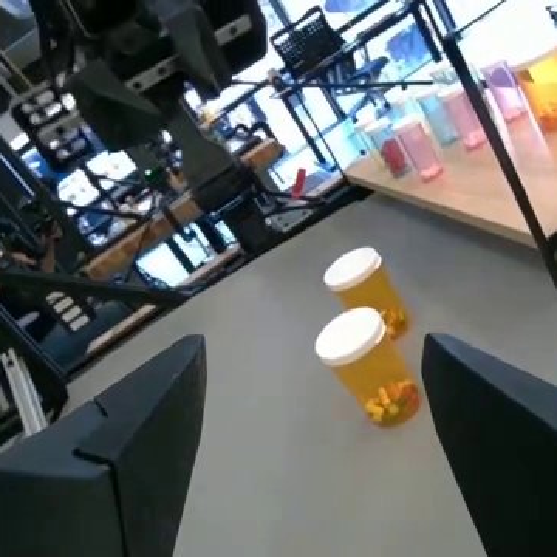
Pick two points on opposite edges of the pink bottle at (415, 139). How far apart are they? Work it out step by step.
True span ≈ 6.4 cm
Opposite edges: (404, 120), (436, 175)
Apparent span = √((436 - 404)² + (175 - 120)²) = 64 px
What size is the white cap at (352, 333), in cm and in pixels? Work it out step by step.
True span ≈ 4.6 cm
Opposite edges: (324, 362), (375, 311)
Apparent span = √((375 - 324)² + (362 - 311)²) = 72 px
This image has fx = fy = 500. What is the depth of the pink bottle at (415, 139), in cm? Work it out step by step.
Distance from the camera = focal length · true span / apparent span = 500 · 6.4 / 64 = 50.0 cm
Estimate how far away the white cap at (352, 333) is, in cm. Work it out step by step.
Distance from the camera = focal length · true span / apparent span = 500 · 4.6 / 72 = 31.9 cm
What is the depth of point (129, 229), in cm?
180.8
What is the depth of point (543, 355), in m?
0.301
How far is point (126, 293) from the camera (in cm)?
80.9
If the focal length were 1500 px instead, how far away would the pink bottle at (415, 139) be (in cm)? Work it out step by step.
Distance from the camera = focal length · true span / apparent span = 1500 · 6.4 / 64 = 150.0 cm
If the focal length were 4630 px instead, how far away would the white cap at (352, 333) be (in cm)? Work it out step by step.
Distance from the camera = focal length · true span / apparent span = 4630 · 4.6 / 72 = 295.8 cm
